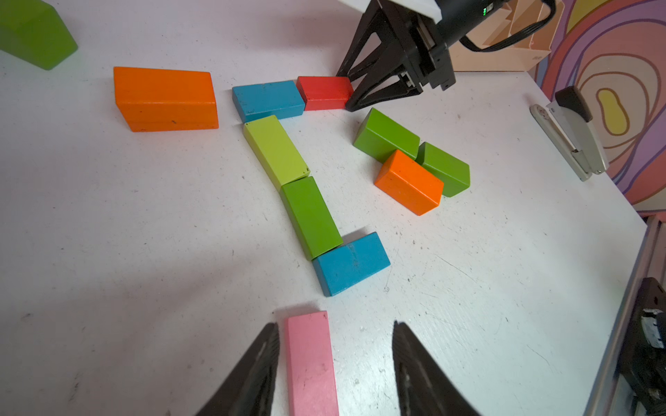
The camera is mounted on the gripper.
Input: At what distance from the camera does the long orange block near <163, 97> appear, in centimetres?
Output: 16.2 centimetres
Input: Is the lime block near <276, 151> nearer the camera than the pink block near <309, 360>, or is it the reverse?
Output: The pink block
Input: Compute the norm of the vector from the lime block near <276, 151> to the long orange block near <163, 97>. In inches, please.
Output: 3.3 inches
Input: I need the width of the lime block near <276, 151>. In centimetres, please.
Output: 3.2 centimetres
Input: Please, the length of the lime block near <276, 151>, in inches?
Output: 2.4 inches
